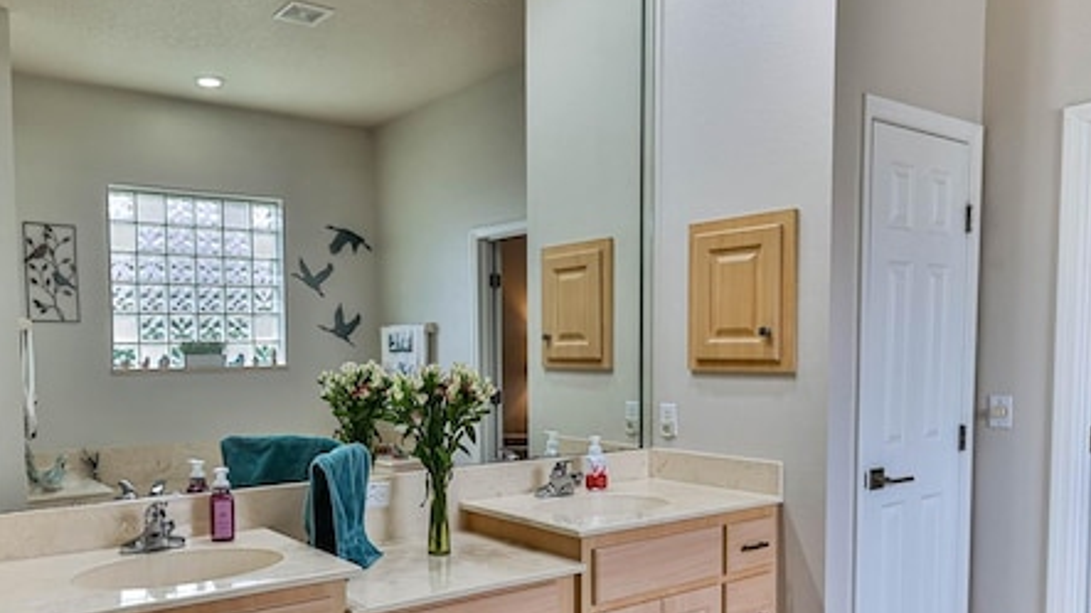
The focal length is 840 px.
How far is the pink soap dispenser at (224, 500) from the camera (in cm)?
222.1
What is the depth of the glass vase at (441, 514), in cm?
243.8
